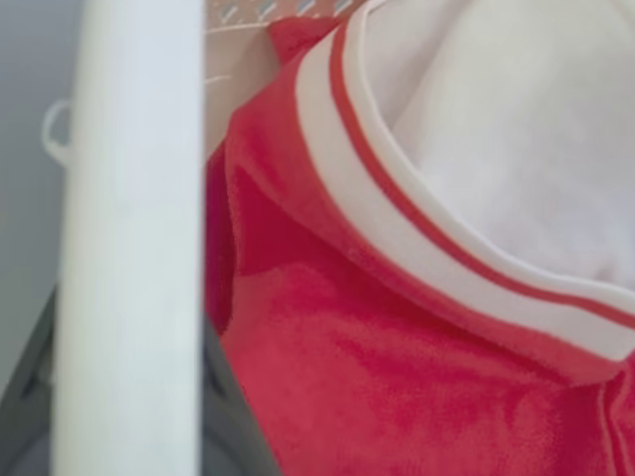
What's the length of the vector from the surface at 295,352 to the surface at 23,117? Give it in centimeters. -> 28.1 cm
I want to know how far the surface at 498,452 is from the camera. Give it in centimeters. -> 15.4 cm
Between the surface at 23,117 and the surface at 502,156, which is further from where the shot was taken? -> the surface at 23,117
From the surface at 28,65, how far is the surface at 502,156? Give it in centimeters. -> 29.4 cm
